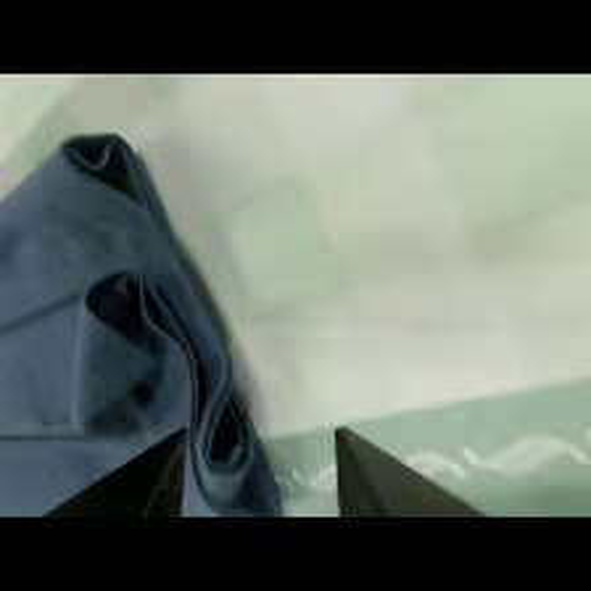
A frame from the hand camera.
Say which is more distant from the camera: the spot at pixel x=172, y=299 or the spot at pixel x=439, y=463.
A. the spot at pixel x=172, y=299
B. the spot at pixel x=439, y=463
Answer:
A
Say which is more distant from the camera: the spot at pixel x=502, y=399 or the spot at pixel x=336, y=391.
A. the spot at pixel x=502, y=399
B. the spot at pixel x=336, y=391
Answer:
B
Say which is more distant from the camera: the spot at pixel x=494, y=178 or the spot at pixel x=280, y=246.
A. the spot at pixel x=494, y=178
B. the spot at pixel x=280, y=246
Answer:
B
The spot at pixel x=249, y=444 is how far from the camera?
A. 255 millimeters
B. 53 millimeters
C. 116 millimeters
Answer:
A
